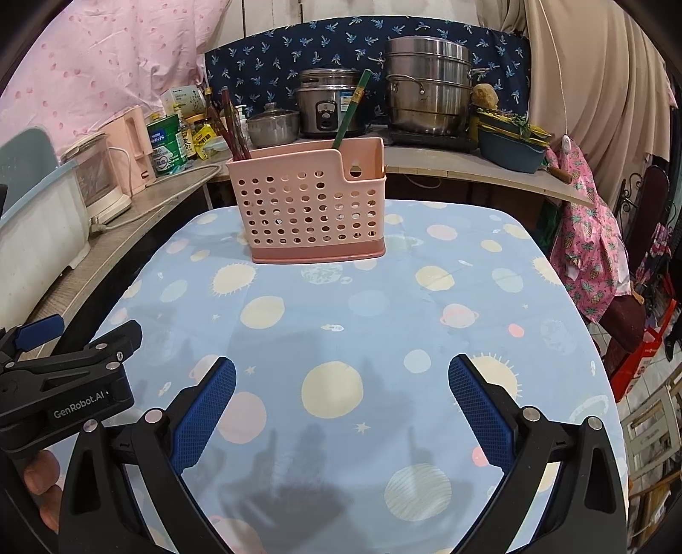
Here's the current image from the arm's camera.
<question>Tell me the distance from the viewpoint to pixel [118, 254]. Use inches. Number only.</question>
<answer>12.4</answer>
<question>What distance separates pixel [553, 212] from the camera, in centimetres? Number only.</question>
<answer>64.3</answer>
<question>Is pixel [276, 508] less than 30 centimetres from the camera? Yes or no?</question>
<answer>Yes</answer>
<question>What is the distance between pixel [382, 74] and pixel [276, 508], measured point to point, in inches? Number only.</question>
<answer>49.9</answer>
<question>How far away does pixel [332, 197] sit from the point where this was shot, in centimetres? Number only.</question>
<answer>29.0</answer>
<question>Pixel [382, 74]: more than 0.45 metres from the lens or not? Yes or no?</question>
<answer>Yes</answer>
